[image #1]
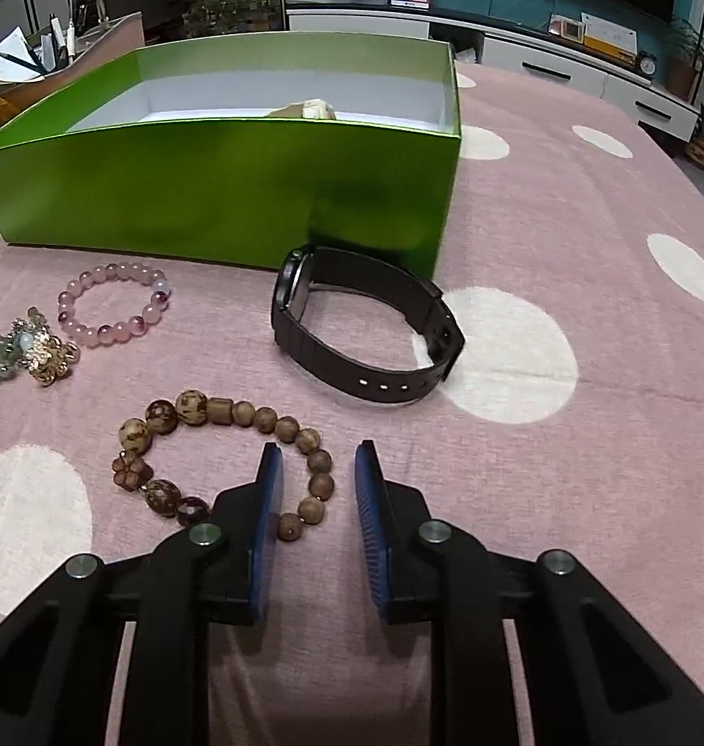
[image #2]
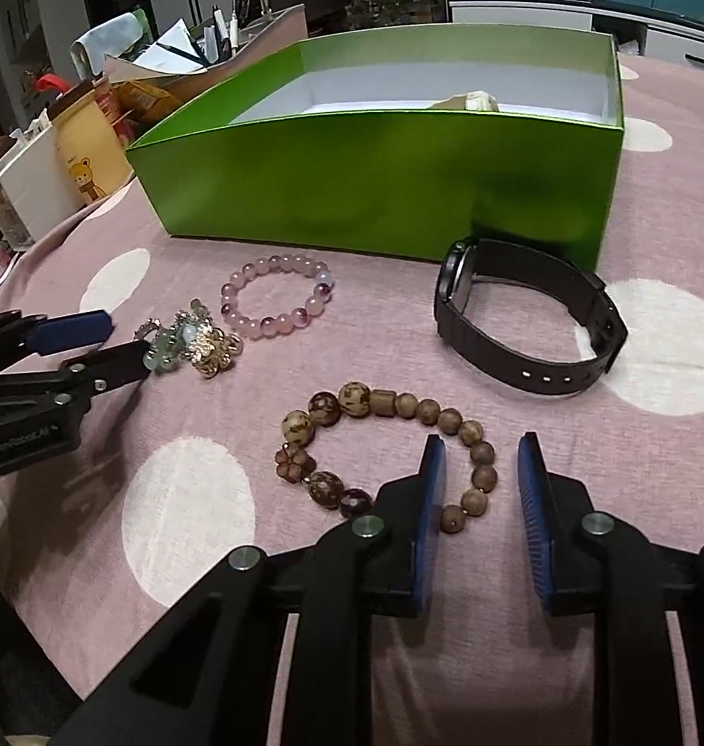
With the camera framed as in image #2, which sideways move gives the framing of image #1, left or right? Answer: Right.
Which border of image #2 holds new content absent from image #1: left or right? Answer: Left.
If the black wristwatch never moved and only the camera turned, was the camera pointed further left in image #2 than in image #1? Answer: Yes.
